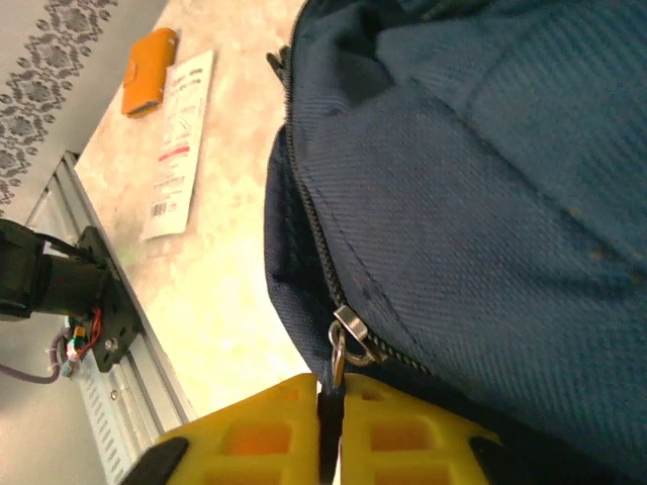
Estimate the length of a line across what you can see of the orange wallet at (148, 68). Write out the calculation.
True size ≈ 11.5 cm
Endpoints: (137, 116), (159, 28)
Size in the image = √((159 - 137)² + (116 - 28)²) = 91 px
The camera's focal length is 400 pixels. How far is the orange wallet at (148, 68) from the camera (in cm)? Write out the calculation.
Depth = focal length · true size / size in the image = 400 · 11.5 / 91 = 50.5 cm
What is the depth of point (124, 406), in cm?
38.2
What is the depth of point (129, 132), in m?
0.525
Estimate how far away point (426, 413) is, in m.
0.072
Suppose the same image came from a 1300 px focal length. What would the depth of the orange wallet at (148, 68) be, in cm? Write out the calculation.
Depth = focal length · true size / size in the image = 1300 · 11.5 / 91 = 164.3 cm
